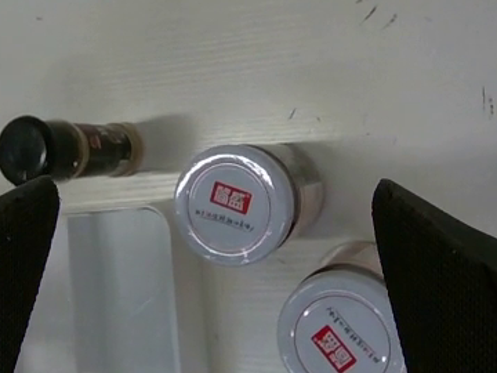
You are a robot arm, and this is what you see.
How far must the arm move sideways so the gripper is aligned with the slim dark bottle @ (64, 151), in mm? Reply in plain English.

Compared with the fingertips, the slim dark bottle @ (64, 151) sits off to the side by 92 mm left.

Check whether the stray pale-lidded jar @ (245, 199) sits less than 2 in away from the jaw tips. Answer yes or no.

No

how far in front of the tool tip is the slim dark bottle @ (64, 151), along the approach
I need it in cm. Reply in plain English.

Counting only the direction the gripper points, the slim dark bottle @ (64, 151) is ahead of the jaw tips by 10.4 cm.

